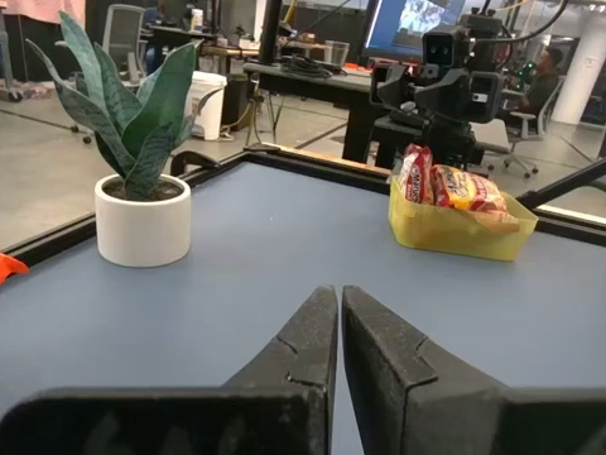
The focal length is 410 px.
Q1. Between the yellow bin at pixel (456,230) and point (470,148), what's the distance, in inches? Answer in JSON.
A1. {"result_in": 8.0}

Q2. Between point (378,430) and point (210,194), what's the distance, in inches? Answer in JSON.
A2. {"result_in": 23.4}

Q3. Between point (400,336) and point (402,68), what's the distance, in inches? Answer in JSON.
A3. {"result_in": 22.3}

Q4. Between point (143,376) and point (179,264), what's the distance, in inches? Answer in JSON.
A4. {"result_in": 6.4}

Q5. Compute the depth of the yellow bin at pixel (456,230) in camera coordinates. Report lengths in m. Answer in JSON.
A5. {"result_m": 0.545}

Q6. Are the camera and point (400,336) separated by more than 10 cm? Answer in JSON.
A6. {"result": false}

